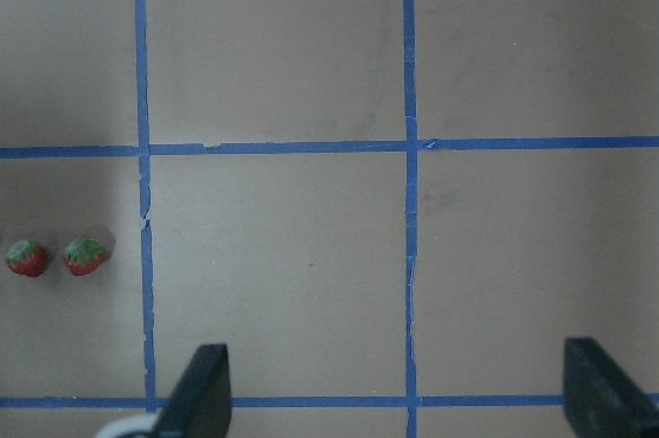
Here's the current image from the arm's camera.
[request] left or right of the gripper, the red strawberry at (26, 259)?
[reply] left
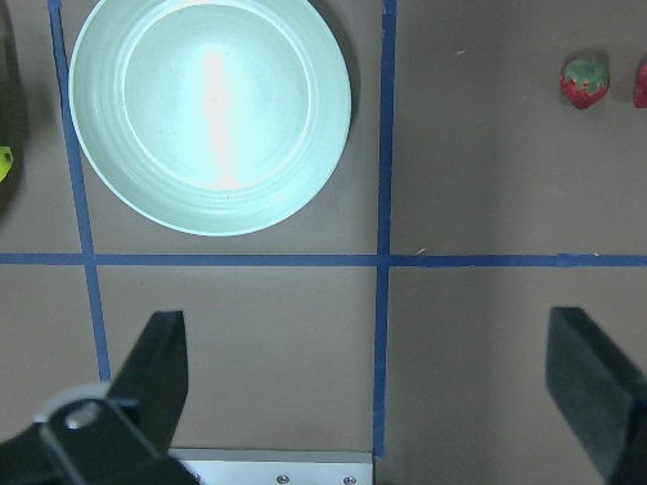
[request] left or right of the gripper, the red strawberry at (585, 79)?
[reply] right
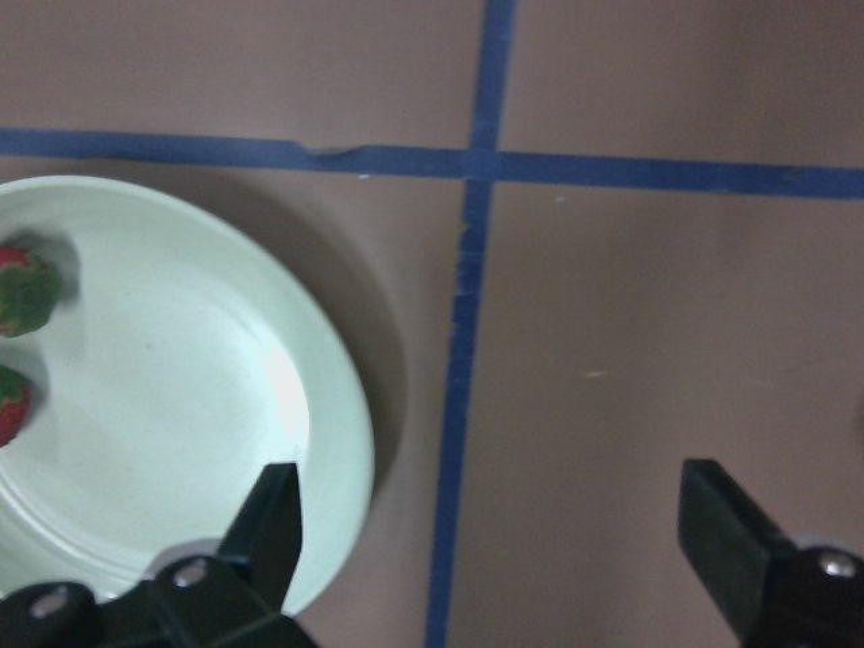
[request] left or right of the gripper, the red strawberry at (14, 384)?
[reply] left
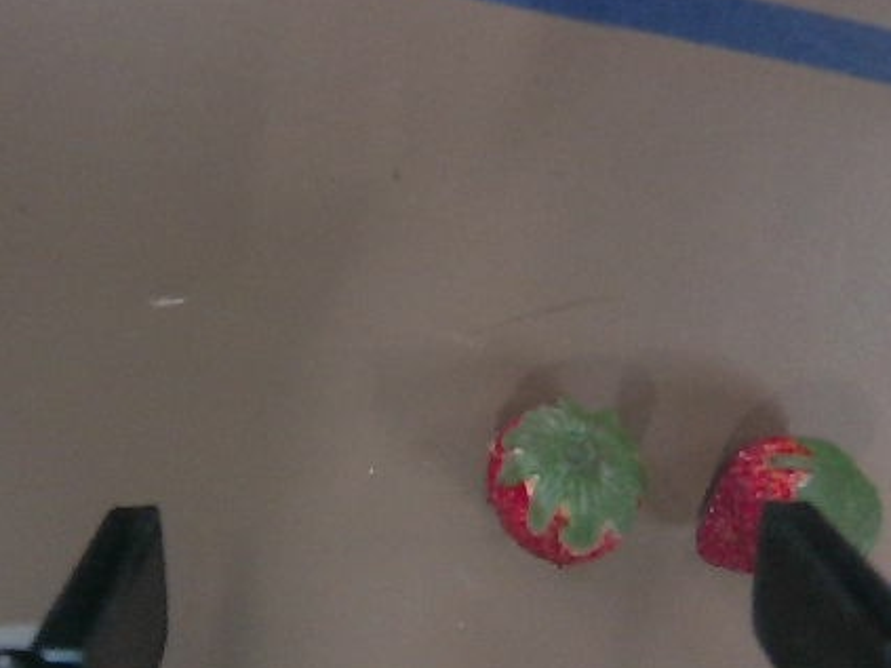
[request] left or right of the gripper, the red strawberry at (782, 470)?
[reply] right
